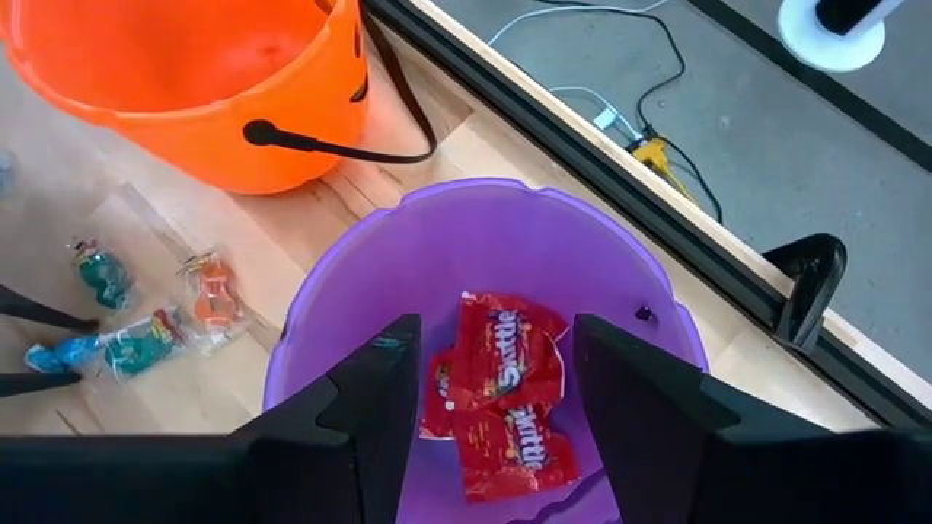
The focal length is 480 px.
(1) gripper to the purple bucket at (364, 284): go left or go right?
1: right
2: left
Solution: 2: left
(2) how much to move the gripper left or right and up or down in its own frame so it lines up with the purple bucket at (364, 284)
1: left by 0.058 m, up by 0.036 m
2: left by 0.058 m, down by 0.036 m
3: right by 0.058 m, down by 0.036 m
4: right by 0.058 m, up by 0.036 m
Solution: 2: left by 0.058 m, down by 0.036 m
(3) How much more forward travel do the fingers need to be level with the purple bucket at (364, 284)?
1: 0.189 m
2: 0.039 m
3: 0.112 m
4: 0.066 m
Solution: 3: 0.112 m
